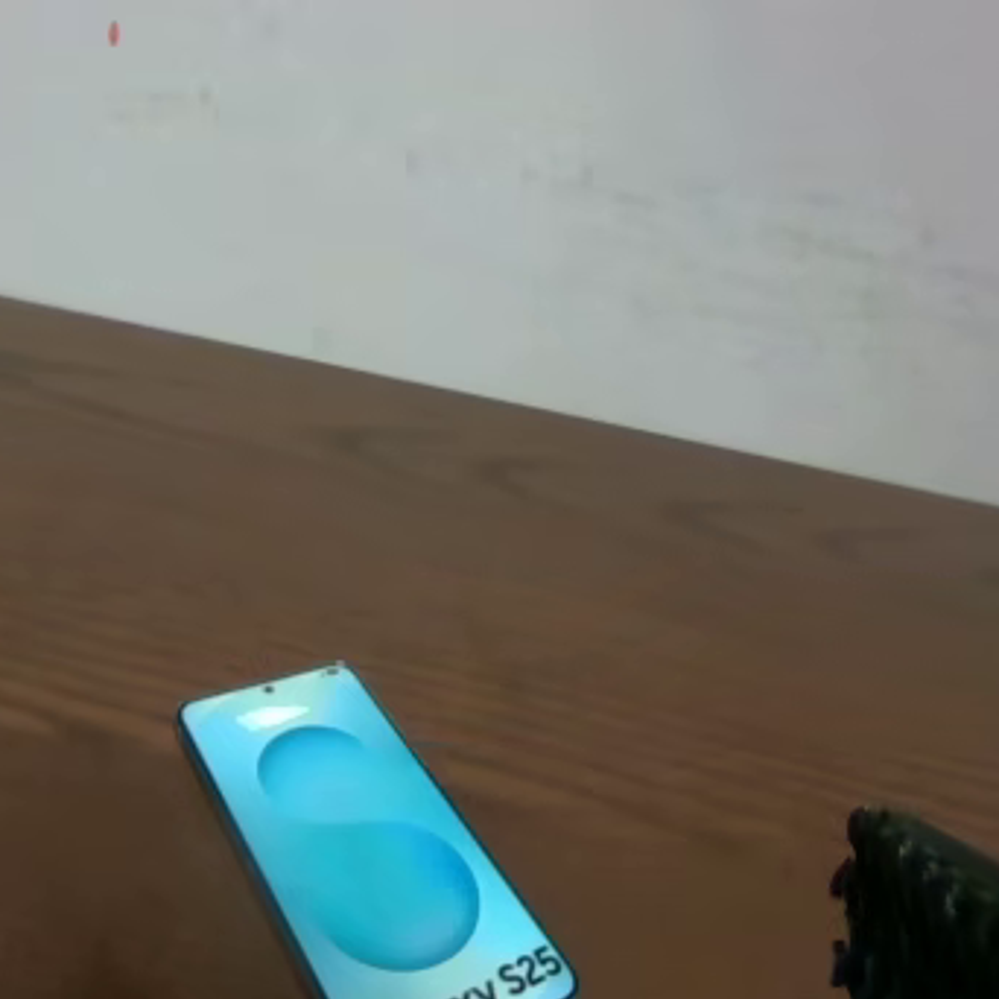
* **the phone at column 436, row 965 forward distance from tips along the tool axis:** 10.9 cm.
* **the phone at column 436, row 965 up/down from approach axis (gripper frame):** 15.0 cm down.
